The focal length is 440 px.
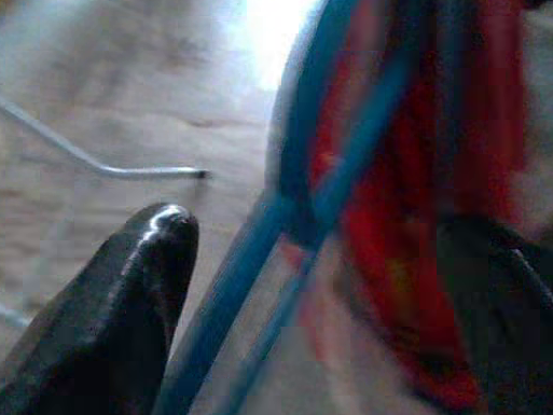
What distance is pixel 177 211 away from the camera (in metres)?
0.09

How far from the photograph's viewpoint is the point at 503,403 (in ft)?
0.24

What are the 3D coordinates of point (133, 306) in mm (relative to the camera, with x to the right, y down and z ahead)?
(-21, 15, 66)

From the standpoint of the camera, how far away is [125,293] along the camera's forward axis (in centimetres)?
6.5

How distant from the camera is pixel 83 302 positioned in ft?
0.20

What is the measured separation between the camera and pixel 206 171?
1022 mm

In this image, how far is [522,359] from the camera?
2.64 inches

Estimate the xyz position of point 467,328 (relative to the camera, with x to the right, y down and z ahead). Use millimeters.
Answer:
(37, 24, 84)

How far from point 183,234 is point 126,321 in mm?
28

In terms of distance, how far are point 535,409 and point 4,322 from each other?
2.910 ft

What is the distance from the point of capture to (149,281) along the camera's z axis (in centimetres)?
7.2

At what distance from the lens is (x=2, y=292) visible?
3.090 feet

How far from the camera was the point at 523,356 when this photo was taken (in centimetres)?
6.7

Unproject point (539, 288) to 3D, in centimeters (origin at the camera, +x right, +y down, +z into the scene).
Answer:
(4.0, 1.2, 6.5)
